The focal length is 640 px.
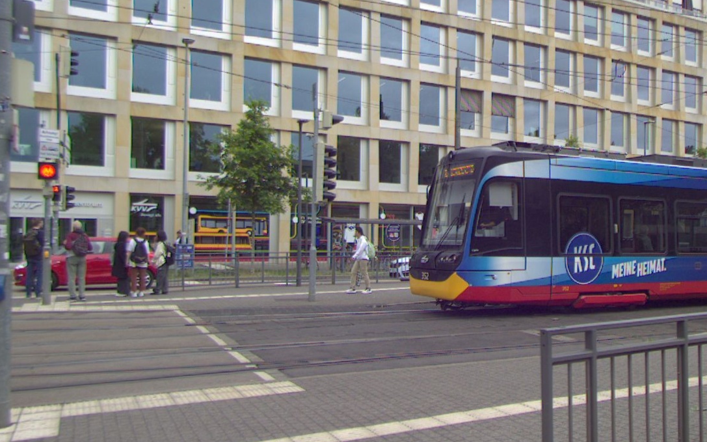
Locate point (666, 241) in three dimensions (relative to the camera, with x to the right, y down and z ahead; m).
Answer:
(7.24, 0.46, 14.05)

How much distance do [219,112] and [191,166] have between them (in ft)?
10.4

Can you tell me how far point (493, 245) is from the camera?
1258 centimetres

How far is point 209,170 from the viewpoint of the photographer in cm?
3555

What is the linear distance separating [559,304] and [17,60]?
10.9 metres

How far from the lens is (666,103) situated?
4877 centimetres

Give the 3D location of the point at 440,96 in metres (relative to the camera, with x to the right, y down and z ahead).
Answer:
(5.62, -7.74, 40.99)

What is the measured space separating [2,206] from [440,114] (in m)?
24.2

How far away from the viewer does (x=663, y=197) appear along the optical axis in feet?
46.3

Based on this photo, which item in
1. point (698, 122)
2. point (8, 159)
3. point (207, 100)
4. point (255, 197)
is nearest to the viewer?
point (255, 197)

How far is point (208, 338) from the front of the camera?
32.1 ft

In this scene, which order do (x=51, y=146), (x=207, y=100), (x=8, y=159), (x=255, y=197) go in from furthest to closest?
(x=207, y=100)
(x=8, y=159)
(x=255, y=197)
(x=51, y=146)

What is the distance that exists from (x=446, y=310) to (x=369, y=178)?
25876 millimetres

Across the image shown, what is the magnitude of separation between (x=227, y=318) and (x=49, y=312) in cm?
368

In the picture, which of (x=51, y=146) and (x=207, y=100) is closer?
(x=51, y=146)

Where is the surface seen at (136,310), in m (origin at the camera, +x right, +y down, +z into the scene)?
(-4.24, 1.71, 13.37)

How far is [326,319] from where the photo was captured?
11.9 meters

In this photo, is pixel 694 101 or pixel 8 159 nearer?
pixel 8 159

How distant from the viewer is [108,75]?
33.8 metres

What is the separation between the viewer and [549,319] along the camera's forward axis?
1176 cm

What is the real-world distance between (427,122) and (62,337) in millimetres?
32869

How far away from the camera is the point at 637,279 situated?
44.9 feet

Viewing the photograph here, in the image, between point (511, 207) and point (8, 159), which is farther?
point (8, 159)
